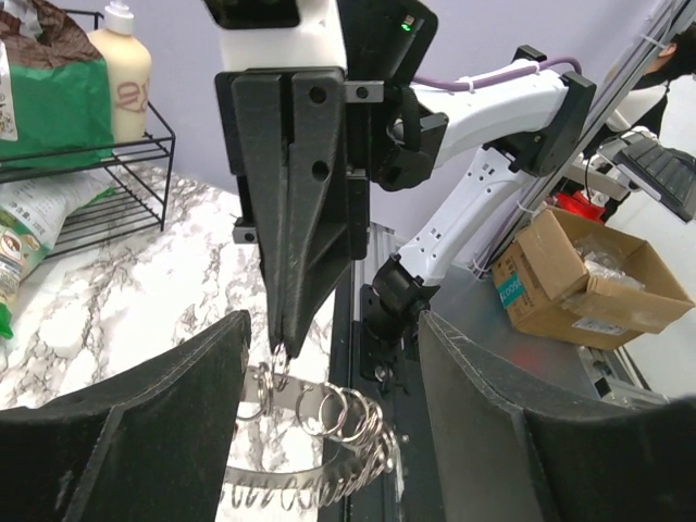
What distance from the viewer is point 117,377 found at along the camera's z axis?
88mm

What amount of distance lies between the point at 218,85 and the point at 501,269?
2.684 ft

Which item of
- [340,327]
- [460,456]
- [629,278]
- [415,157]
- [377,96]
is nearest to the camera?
[460,456]

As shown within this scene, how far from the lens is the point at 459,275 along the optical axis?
3.025 feet

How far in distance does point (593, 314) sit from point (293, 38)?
795 mm

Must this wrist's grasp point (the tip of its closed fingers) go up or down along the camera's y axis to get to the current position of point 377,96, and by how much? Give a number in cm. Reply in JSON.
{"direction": "up", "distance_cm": 10.1}

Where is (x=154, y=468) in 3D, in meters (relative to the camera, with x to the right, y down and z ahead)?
(-0.036, 0.037, 0.077)

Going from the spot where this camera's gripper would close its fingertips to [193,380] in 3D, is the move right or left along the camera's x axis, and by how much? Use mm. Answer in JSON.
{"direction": "left", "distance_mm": 29}

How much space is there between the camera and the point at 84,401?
0.071 m

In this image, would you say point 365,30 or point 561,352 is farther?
point 561,352

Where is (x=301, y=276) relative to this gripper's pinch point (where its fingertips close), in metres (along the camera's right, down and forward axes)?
(-0.014, -0.014, 0.032)

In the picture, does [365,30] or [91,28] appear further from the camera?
[91,28]

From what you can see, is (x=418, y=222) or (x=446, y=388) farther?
(x=418, y=222)

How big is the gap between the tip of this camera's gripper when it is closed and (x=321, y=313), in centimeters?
54.1

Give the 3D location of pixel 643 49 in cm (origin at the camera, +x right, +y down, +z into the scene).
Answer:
(46.3, -34.3, 66.8)

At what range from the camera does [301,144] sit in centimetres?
18.7

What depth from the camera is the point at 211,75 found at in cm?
74.5

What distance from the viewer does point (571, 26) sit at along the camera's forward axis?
66.9 cm

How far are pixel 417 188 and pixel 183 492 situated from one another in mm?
832

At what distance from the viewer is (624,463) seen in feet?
0.139

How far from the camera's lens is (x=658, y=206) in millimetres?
2473

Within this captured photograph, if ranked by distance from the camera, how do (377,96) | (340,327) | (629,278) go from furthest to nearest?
(629,278) > (340,327) > (377,96)

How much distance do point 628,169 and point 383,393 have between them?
51.6cm

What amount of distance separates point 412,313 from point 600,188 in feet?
1.710

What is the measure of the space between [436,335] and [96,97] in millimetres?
523

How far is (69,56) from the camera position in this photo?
432mm

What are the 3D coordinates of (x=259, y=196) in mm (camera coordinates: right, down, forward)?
(-41, -31, 189)
